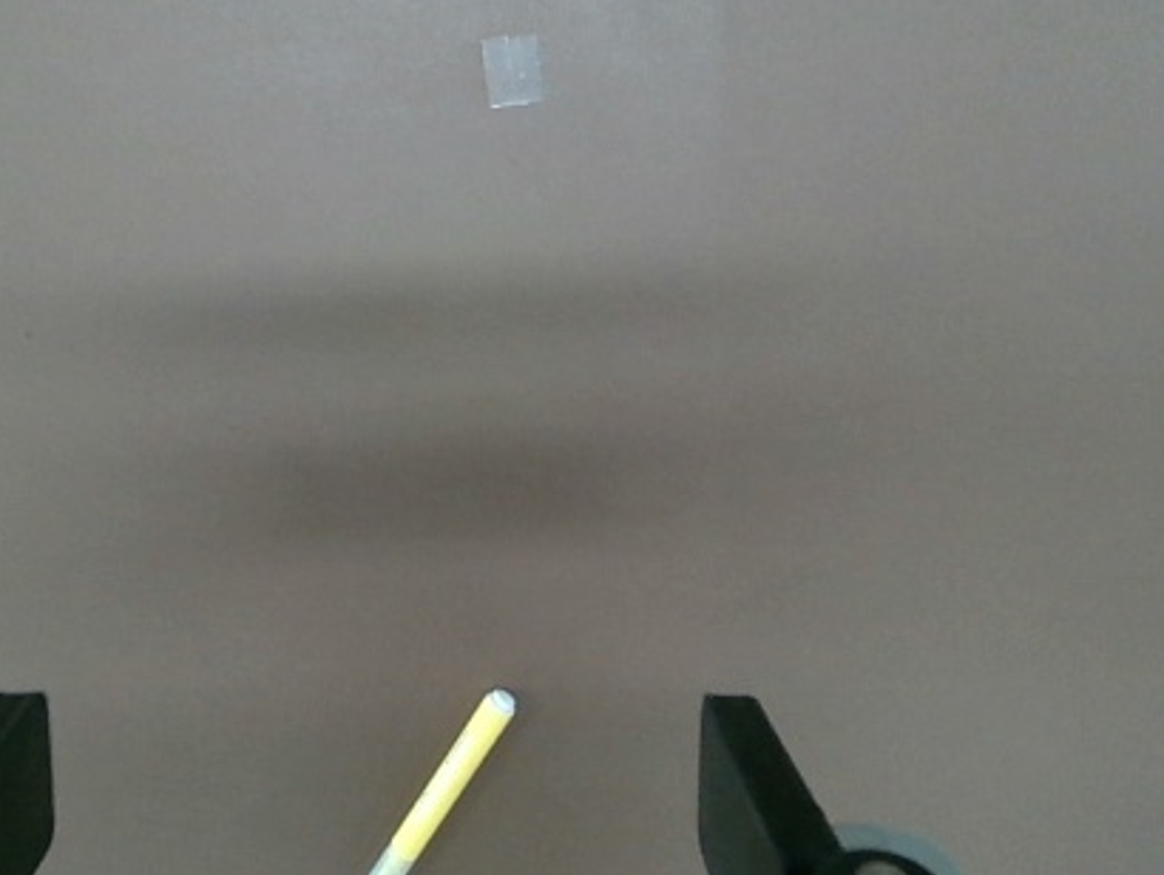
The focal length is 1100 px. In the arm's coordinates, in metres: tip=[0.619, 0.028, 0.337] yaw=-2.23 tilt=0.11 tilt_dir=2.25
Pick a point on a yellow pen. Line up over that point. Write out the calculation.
Yellow pen: at (438, 805)
Going straight down, the gripper lands at: (441, 296)
Gap right in the picture ≈ -0.007 m
Gap up in the picture ≈ -0.249 m
Picture right, in the arm's axes = (cos(yaw), sin(yaw)) = (cos(-2.23), sin(-2.23)) = (-0.612, -0.790)
Picture up, in the arm's axes = (-sin(yaw), cos(yaw)) = (0.790, -0.612)
Move = gap right × picture right + gap up × picture up = -0.007 × (-0.612, -0.790) + (-0.249) × (0.790, -0.612) = (-0.192, 0.158) m
New position = tip + move = (0.619, 0.028) + (-0.192, 0.158) = (0.427, 0.186) m
Distance to move = √((-0.192)² + 0.158²) = 0.249 m
Lined up before moving (within 0.02 m)? 0.249 ≥ 0.02, so no
